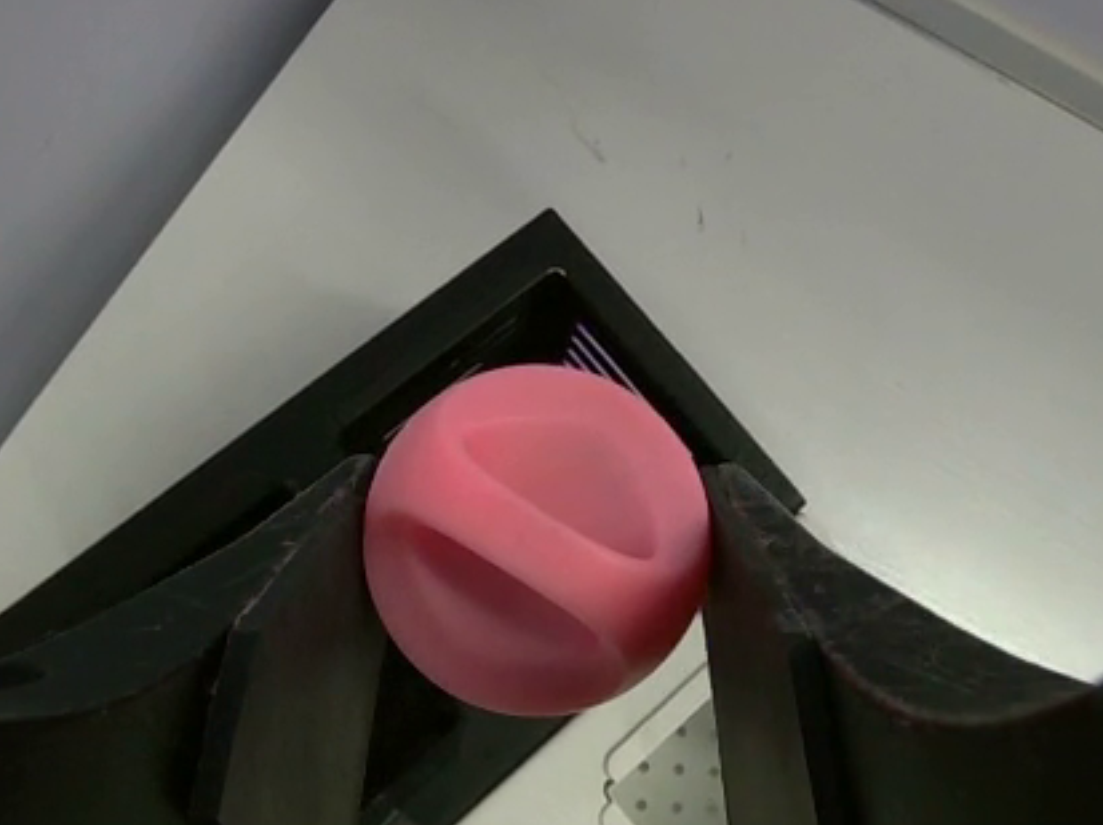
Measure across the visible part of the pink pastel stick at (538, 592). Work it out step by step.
Physical size ≈ 4.1 cm
Edges: (538, 364), (538, 716)
Size in the image = 716 - 364 = 352 px
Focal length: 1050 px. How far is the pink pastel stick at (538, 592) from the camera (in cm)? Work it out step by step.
Distance from the camera = focal length * physical size / size in the image = 1050 * 4.1 / 352 = 12.2 cm
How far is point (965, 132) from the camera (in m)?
0.469
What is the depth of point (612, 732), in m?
0.257
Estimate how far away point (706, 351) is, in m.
0.424
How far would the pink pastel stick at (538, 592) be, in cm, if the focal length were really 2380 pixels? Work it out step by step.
Distance from the camera = focal length * physical size / size in the image = 2380 * 4.1 / 352 = 27.7 cm
